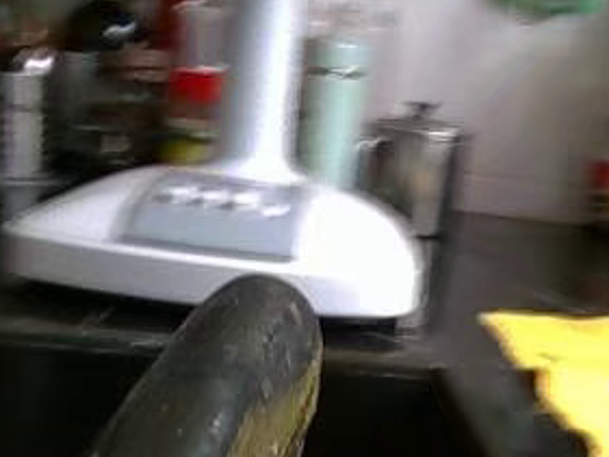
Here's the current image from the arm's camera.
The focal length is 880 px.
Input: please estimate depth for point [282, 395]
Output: 8.0 cm.
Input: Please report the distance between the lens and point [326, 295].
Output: 51.4 cm.
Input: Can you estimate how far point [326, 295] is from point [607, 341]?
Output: 19.6 cm.
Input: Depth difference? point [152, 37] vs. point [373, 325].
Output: 38.1 cm.
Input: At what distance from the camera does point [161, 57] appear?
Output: 88.4 cm.
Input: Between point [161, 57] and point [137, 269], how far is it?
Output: 40.6 cm.
